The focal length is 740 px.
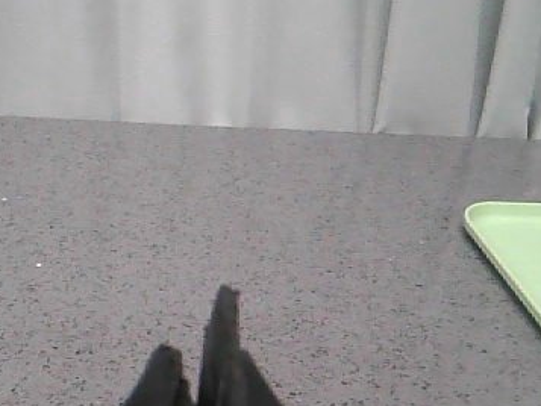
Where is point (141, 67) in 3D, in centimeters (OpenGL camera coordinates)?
(-12.6, 13.3, -72.7)

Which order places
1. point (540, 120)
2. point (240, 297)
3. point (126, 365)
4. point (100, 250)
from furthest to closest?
point (540, 120) > point (100, 250) > point (240, 297) > point (126, 365)

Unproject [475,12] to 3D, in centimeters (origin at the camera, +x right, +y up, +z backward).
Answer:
(19.4, 18.1, -74.1)

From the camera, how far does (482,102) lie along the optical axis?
791 millimetres

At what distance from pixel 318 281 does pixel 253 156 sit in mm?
218

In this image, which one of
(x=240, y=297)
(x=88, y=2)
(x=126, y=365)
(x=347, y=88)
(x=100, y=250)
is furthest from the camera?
(x=347, y=88)

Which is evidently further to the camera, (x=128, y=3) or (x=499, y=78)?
(x=499, y=78)

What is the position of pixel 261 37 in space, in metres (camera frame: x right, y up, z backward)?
(-0.009, 0.161, -0.730)

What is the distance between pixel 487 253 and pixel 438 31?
11.08 inches

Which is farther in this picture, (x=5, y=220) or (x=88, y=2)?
(x=88, y=2)

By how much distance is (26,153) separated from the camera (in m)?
0.66

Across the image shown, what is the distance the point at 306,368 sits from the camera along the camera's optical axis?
0.42m

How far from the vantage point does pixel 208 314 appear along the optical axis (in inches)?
18.12

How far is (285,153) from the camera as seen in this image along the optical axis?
0.71 m

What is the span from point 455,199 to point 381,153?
10.8 cm

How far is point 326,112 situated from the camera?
777mm

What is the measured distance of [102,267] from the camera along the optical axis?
1.634ft

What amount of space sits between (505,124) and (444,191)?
0.587 ft

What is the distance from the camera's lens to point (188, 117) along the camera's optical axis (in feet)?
2.49

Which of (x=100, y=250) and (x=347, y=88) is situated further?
(x=347, y=88)

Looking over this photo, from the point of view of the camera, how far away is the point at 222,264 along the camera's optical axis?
1.694 ft

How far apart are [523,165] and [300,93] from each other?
0.23 metres

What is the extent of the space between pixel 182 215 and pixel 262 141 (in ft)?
0.61
